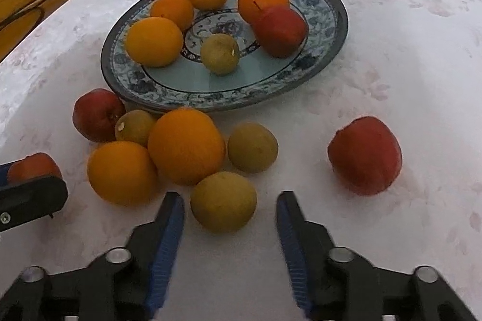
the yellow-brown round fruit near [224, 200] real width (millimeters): 26
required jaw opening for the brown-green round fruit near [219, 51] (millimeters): 23
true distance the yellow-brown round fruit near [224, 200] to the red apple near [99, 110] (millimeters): 88
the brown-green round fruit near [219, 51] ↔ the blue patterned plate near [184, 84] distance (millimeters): 30
